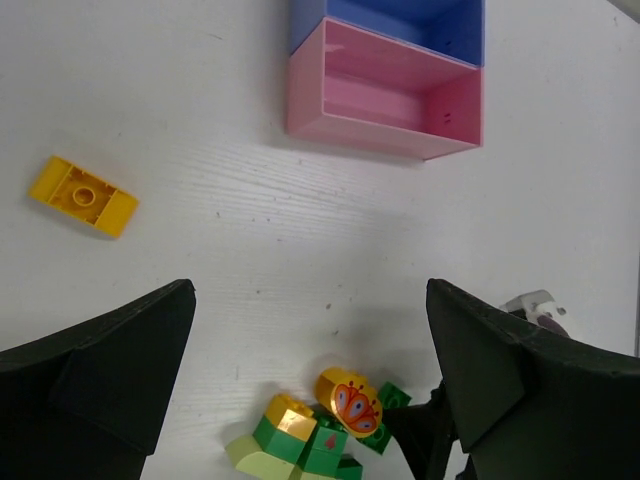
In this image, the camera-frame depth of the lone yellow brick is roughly 26.6 cm.
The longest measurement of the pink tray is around 17.9 cm.
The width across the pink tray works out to 9.5 cm.
